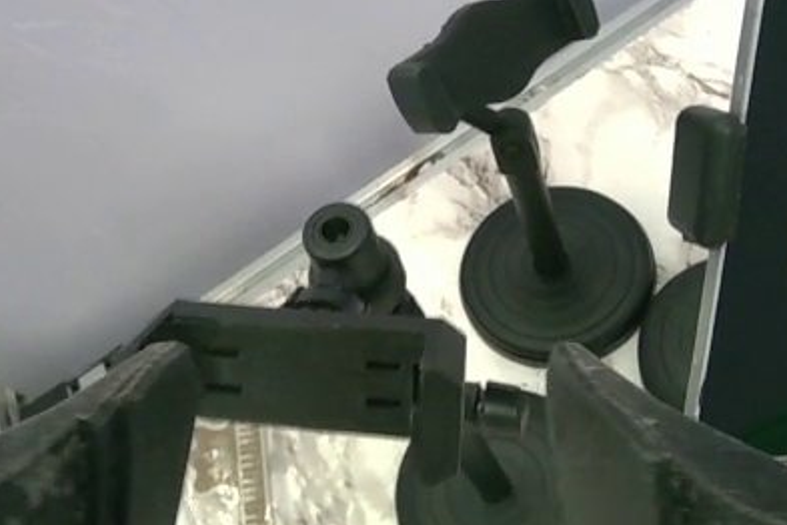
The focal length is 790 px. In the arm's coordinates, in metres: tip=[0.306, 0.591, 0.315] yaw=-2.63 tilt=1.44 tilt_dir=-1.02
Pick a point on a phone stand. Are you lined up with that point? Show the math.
Phone stand: pixel (559, 263)
Spot straight below the gripper: (402, 406)
Gap right in the picture ≈ 0.025 m
Gap up in the picture ≈ 0.169 m
Picture right, in the arm's axes = (cos(yaw), sin(yaw)) = (cos(-2.63), sin(-2.63)) = (-0.872, -0.490)
Picture up, in the arm's axes = (-sin(yaw), cos(yaw)) = (0.490, -0.872)
Move = gap right * picture right + gap up * picture up = 0.025 * (-0.872, -0.490) + 0.169 * (0.490, -0.872) = (0.061, -0.160) m
Goal = tip + move = (0.306, 0.591) + (0.061, -0.160) = (0.367, 0.431) m
Length of the move = sqrt(0.061^2 + (-0.160)^2) = 0.171 m
Lined up (within 0.02 m)? 0.171 >= 0.02, so no
